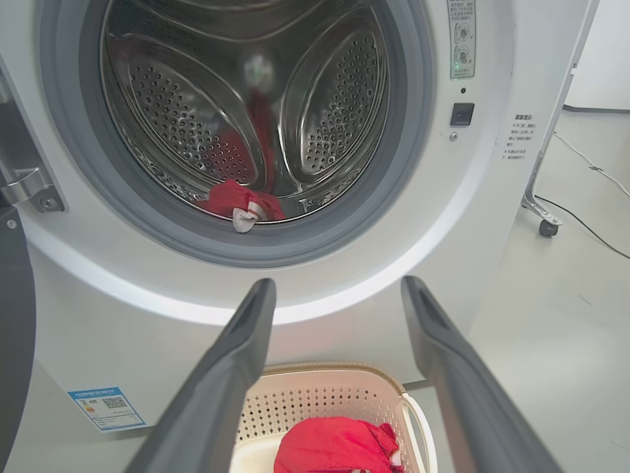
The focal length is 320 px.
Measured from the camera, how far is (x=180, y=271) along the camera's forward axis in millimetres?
358

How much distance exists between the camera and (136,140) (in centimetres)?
32.9

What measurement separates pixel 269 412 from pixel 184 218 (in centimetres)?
29.6

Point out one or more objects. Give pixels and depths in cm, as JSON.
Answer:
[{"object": "white washing machine", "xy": [491, 217], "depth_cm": 35.6}, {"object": "cream basket", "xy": [334, 395], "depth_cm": 42.0}]

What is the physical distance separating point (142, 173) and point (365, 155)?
0.22 m

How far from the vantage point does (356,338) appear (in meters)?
0.46

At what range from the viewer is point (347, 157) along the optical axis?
0.35 metres

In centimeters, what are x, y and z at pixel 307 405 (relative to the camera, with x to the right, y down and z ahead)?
(-1.0, 23.5, 43.3)

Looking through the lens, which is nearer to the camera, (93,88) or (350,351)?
(93,88)

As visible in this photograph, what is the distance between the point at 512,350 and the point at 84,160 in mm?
804

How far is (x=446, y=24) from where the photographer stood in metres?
0.26

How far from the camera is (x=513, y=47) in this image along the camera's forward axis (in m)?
0.26

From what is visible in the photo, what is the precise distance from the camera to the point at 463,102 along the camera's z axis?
0.29 meters

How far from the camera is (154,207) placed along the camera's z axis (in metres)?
0.32

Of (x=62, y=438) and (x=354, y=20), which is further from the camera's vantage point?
(x=62, y=438)

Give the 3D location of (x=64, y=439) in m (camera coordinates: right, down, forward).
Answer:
(-0.336, 0.271, 0.418)

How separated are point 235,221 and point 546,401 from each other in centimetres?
67.1
